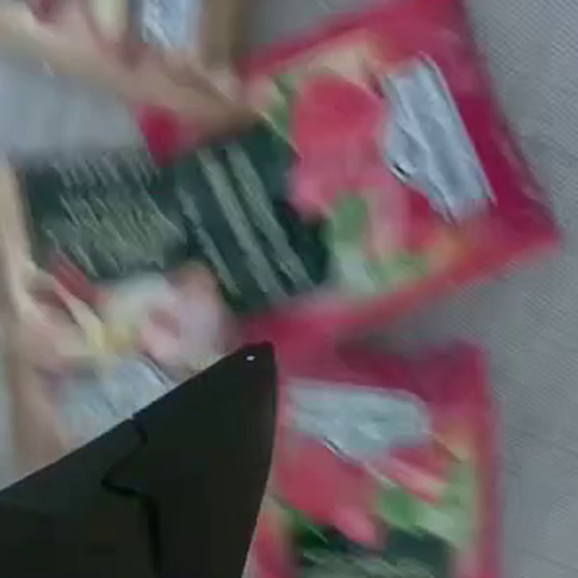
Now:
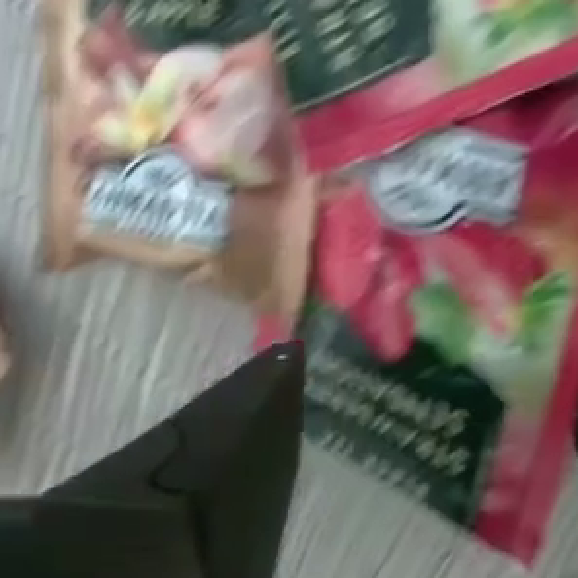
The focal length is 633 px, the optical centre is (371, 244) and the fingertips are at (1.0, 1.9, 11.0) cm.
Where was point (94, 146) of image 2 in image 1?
[62, 363]
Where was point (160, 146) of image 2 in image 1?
[127, 357]
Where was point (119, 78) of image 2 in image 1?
[80, 309]
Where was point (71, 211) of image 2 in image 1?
[44, 412]
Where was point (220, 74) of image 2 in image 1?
[176, 302]
